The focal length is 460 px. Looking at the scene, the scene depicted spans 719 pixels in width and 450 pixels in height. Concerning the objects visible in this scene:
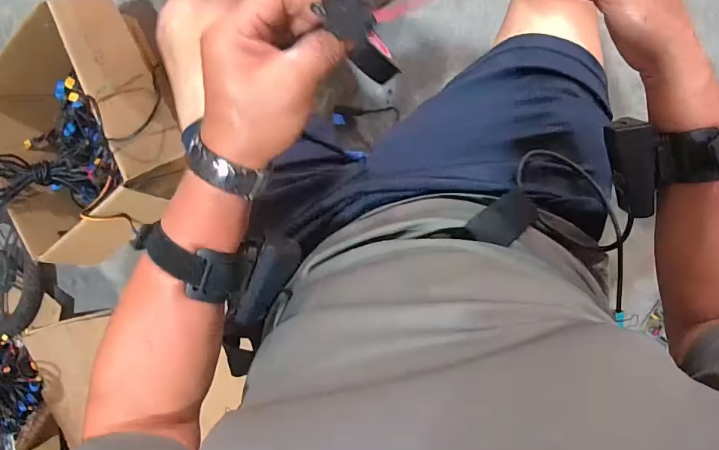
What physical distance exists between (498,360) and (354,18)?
0.19m

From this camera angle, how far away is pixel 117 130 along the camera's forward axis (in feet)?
2.09

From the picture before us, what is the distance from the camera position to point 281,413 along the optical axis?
21.1 cm

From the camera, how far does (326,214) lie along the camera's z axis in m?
0.43

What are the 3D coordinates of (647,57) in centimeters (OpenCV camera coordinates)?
(19.1, -10.8, 24.8)

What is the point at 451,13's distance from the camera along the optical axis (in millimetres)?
795

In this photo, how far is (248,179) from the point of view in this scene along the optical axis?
0.903 ft

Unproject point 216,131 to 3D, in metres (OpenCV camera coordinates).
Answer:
(-0.085, -0.055, 0.263)

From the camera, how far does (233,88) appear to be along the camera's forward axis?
0.818 ft

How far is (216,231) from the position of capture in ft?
0.92

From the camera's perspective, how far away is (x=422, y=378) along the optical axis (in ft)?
0.65

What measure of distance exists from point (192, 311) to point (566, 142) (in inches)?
13.87

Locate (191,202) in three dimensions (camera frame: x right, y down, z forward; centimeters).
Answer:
(-10.4, -1.4, 27.5)

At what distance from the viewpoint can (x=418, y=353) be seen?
0.22m
